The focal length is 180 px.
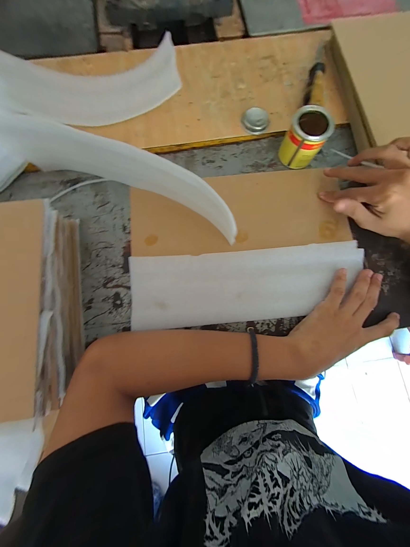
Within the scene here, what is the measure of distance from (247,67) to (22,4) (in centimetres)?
46.0

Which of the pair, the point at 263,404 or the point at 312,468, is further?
the point at 263,404

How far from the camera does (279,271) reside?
0.264 metres

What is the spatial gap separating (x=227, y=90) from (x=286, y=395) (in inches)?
25.59

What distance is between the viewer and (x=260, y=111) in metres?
0.306

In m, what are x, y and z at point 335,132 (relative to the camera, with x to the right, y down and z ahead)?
(0.226, -0.243, 0.316)

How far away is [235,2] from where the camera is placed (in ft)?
1.195

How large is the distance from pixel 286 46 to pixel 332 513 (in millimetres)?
719

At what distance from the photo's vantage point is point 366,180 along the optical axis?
247mm

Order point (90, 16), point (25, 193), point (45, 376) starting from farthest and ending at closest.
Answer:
point (90, 16) → point (25, 193) → point (45, 376)

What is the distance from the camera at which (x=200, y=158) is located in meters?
0.314

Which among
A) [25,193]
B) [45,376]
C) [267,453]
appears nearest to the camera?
[45,376]

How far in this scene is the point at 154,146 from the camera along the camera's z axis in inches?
12.17

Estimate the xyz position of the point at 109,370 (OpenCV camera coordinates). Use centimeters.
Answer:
(-10.1, 10.3, 19.3)

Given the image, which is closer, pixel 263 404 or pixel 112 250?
pixel 112 250

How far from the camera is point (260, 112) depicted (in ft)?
1.006

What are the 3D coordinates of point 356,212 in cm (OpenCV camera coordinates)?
(20.5, -8.3, 24.8)

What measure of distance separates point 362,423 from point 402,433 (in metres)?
0.228

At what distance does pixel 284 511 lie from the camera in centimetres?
21.3

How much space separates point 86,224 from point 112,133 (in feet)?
0.516

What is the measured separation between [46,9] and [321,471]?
0.962 meters

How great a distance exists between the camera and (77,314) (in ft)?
0.849

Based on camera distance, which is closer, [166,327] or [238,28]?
[166,327]
